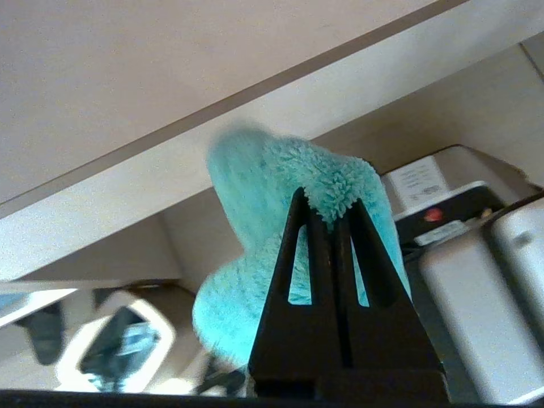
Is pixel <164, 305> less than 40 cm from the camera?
no
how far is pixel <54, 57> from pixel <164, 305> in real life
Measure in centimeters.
roughly 60.3 cm
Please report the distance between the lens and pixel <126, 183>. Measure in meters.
roughly 0.329 m
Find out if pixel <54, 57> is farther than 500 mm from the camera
no
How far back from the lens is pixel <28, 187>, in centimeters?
roughly 27.8 cm
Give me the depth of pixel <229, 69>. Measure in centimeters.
roughly 27.8 cm
